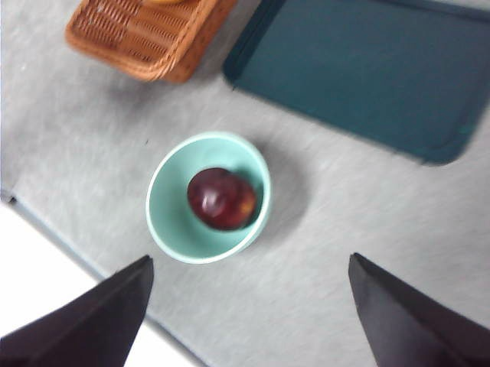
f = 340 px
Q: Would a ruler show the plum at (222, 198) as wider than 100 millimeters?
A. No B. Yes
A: A
